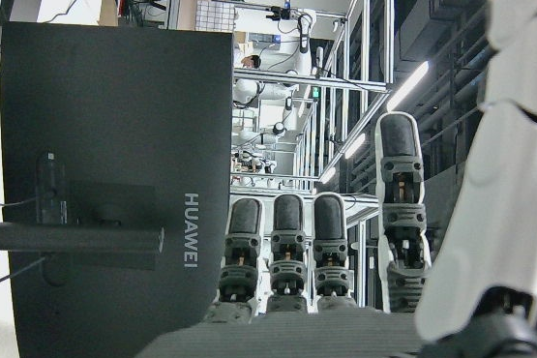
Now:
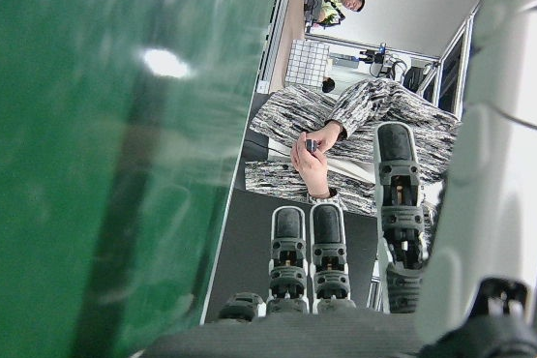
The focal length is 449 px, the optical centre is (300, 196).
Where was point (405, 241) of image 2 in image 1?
moved
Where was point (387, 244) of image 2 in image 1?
moved
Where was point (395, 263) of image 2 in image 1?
moved
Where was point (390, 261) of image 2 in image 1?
moved
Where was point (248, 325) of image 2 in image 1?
on the gripper
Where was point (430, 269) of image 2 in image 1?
on the gripper
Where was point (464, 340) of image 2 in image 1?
on the gripper
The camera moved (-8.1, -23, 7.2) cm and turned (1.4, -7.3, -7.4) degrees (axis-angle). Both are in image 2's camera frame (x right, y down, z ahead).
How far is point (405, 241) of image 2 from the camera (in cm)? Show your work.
Match in image 1: it moved, so can't triangulate
Estimated depth: about 17.6 cm
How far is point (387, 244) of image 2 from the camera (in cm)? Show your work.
Match in image 1: it moved, so can't triangulate
Estimated depth: about 17.9 cm
